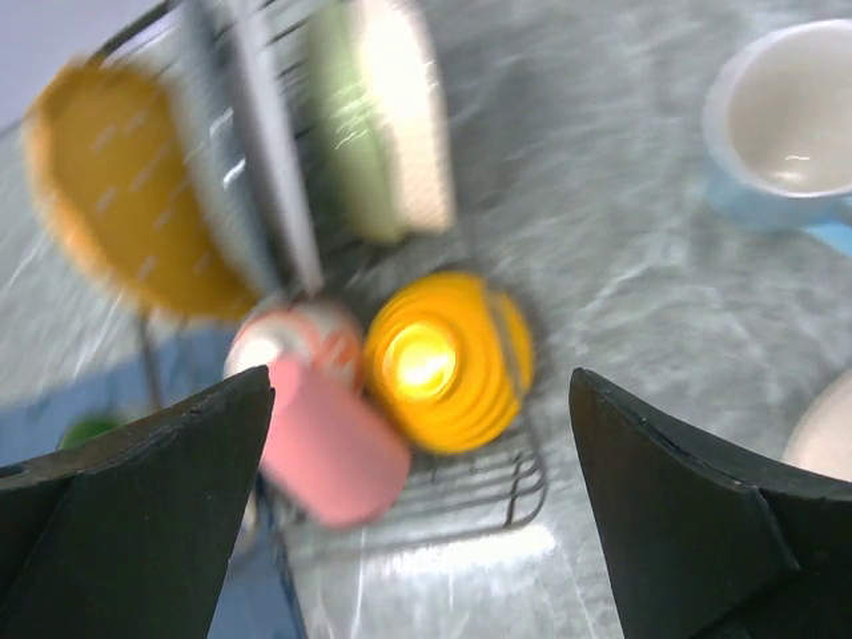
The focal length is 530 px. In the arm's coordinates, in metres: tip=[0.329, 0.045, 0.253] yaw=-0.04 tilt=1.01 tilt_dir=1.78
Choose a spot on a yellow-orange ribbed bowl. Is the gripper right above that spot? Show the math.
Yellow-orange ribbed bowl: at (439, 376)
Where the gripper would land: (557, 371)
Gap right in the image ≈ -0.060 m
Gap up in the image ≈ -0.002 m
Image right, in the arm's axes = (cos(yaw), sin(yaw)) = (cos(-0.04), sin(-0.04)) = (0.999, -0.040)
Image up, in the arm's axes = (-sin(yaw), cos(yaw)) = (0.040, 0.999)
Move = gap right × image right + gap up × image up = -0.060 × (0.999, -0.040) + (-0.002) × (0.040, 0.999) = (-0.060, 0.000) m
Goal = tip + move = (0.329, 0.045) + (-0.060, 0.000) = (0.269, 0.045) m
Distance to move = √((-0.060)² + 0.000²) = 0.060 m
Lined up (within 0.02 m)? 0.060 ≥ 0.02, so no
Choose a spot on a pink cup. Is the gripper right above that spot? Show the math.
Pink cup: at (333, 453)
Where the gripper would land: (557, 371)
Gap right in the image ≈ -0.113 m
Gap up in the image ≈ -0.048 m
Image right, in the arm's axes = (cos(yaw), sin(yaw)) = (cos(-0.04), sin(-0.04)) = (0.999, -0.040)
Image up, in the arm's axes = (-sin(yaw), cos(yaw)) = (0.040, 0.999)
Move = gap right × image right + gap up × image up = -0.113 × (0.999, -0.040) + (-0.048) × (0.040, 0.999) = (-0.115, -0.043) m
Goal = tip + move = (0.329, 0.045) + (-0.115, -0.043) = (0.214, 0.002) m
Distance to move = √((-0.115)² + (-0.043)²) = 0.123 m
Lined up (within 0.02 m)? 0.123 ≥ 0.02, so no
